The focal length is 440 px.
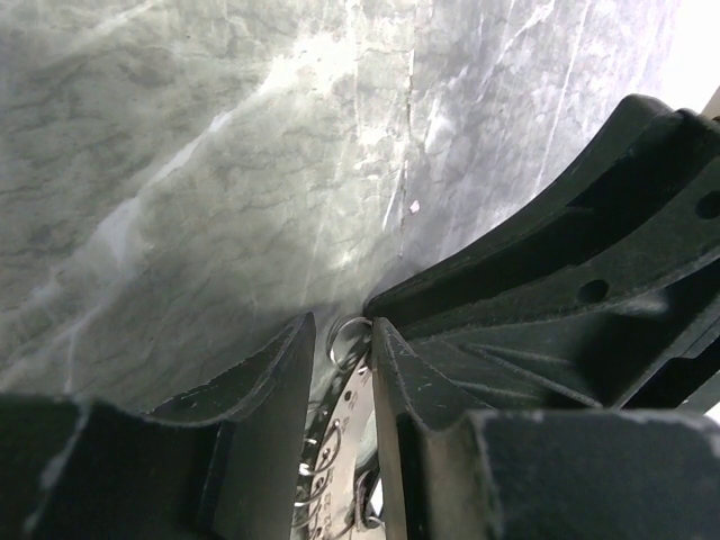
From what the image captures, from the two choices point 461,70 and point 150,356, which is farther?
point 461,70

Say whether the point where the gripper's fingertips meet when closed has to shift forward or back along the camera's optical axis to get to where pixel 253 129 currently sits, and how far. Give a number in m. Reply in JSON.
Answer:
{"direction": "back", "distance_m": 0.029}

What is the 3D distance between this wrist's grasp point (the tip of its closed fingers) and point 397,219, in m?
0.055

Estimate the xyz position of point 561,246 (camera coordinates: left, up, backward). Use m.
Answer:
(-0.070, 0.009, -0.152)

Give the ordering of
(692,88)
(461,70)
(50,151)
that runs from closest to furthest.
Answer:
1. (50,151)
2. (461,70)
3. (692,88)

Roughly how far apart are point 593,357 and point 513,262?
4.1 centimetres

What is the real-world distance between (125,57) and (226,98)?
2.5 cm

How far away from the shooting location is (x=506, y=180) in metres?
0.257

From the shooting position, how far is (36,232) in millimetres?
87

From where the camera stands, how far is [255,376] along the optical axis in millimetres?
92

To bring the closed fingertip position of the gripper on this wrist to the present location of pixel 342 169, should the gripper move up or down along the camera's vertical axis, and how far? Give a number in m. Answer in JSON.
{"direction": "up", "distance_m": 0.053}

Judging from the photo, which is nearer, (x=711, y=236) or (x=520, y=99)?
(x=711, y=236)

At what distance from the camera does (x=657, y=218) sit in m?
0.114

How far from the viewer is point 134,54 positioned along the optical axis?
0.093m

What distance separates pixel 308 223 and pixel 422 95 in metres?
0.076

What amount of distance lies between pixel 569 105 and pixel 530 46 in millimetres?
93

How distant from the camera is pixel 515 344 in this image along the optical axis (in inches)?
5.65

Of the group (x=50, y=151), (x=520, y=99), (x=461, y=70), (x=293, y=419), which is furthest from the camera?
(x=520, y=99)

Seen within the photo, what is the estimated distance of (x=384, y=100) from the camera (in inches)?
6.24

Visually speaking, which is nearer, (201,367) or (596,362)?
(201,367)

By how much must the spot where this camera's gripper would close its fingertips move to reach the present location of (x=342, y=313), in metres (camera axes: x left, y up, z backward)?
(0.000, 0.002, -0.018)

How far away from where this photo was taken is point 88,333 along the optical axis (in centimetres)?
9.9

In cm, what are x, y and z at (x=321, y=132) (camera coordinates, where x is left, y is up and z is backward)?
(1.2, 4.4, -13.9)

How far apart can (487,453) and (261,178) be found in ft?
0.357

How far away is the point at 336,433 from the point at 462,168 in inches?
5.37

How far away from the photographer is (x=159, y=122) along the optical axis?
0.100m

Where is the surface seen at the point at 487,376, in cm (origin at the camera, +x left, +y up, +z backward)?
(-4.5, -3.6, -15.2)
